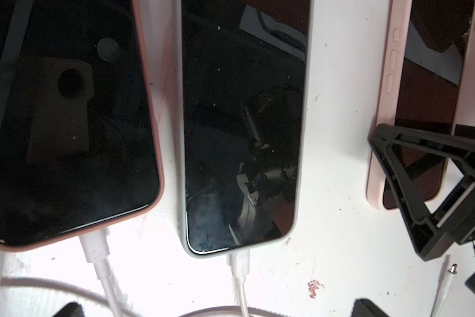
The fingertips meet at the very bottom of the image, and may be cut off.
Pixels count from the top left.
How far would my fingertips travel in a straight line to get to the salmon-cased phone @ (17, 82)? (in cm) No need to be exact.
approximately 11 centimeters
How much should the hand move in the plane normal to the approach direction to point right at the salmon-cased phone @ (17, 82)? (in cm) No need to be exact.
left 7 centimeters / up 6 centimeters
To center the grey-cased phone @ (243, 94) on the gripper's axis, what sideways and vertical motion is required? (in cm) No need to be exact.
right 1 centimeter / up 5 centimeters
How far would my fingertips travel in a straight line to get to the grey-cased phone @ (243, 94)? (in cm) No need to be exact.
approximately 10 centimeters
